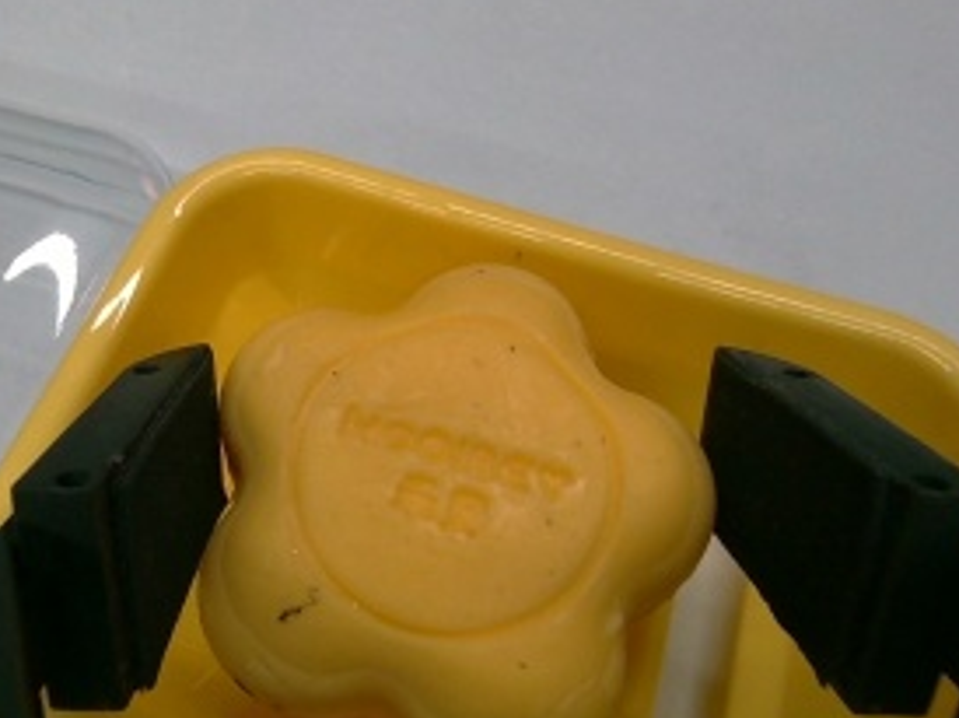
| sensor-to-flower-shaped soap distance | 8.5 cm |
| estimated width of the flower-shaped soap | 5.5 cm |
